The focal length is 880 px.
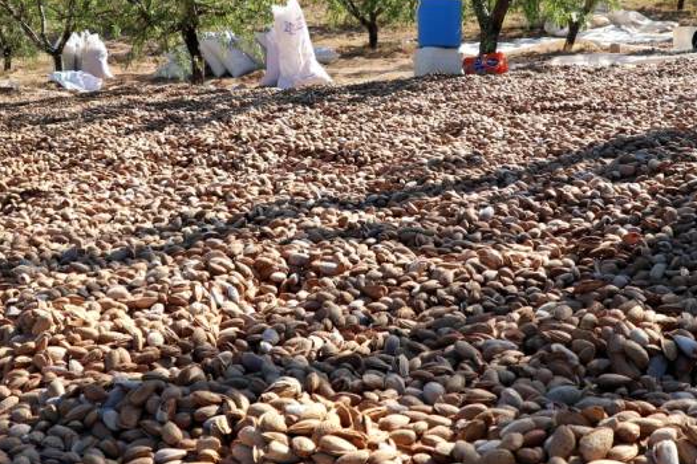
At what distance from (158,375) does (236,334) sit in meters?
0.41

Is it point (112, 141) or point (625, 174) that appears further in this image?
point (112, 141)

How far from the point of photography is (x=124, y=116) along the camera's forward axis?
28.3ft

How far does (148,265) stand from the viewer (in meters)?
4.08

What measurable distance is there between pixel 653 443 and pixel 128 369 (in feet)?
5.69

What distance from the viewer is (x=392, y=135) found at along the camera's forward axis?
21.7 feet

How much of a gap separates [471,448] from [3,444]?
1.39 meters

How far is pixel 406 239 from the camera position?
4262 mm

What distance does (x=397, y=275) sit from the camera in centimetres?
379

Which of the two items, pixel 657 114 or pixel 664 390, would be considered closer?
pixel 664 390

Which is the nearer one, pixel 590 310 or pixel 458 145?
pixel 590 310

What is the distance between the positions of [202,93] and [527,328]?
7.68m

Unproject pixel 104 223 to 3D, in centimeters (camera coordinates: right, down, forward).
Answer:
(-133, -5, 487)

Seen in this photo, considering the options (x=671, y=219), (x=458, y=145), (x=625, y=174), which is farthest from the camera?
(x=458, y=145)

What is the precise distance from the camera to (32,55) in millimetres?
16413

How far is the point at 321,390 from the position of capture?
2.90 meters

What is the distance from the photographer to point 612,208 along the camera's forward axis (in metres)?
4.37

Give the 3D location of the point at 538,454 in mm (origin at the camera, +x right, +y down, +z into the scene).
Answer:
(496, 574, 2363)

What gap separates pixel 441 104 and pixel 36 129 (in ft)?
12.3

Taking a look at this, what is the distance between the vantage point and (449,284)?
12.0 feet

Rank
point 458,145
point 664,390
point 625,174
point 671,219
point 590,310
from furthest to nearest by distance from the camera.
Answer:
1. point 458,145
2. point 625,174
3. point 671,219
4. point 590,310
5. point 664,390

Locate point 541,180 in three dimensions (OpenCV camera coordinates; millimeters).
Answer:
(1100, -295, 5020)

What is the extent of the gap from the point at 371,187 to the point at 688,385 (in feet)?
9.05
